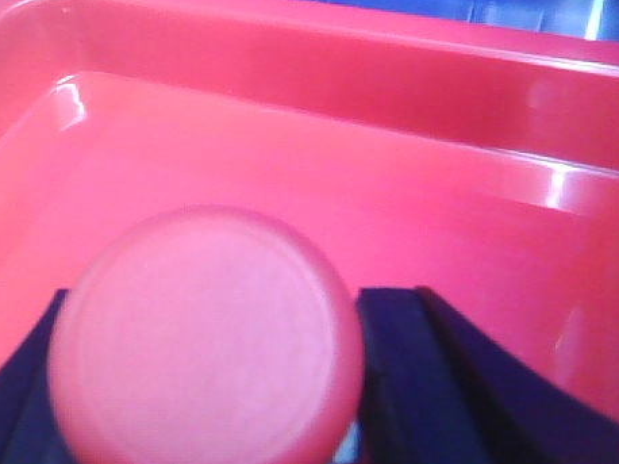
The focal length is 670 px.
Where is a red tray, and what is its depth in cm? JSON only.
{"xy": [492, 167], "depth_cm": 19.7}
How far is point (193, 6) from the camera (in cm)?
21.8
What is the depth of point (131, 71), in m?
0.235
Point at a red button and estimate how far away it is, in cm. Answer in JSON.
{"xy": [207, 351], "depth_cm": 7.8}
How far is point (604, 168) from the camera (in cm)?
19.1
